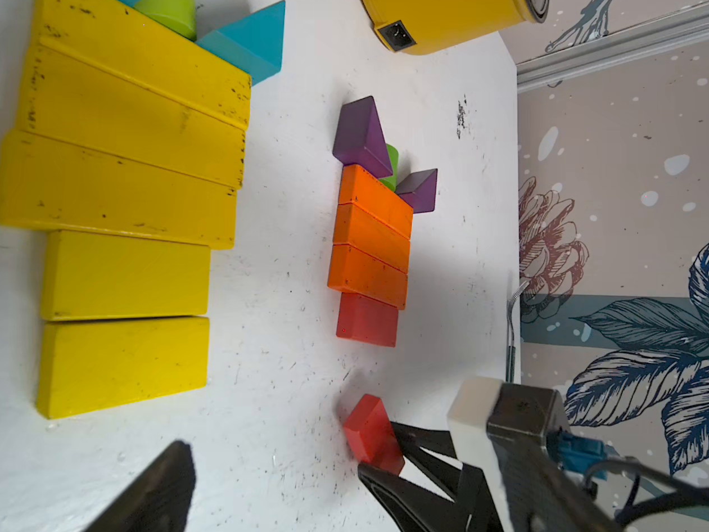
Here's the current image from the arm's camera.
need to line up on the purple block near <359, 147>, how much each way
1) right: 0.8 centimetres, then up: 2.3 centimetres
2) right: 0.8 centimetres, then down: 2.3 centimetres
1)
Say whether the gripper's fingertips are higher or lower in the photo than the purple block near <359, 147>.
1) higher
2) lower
2)
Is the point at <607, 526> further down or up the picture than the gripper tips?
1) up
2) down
2)
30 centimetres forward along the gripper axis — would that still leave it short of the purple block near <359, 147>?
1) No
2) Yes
1)
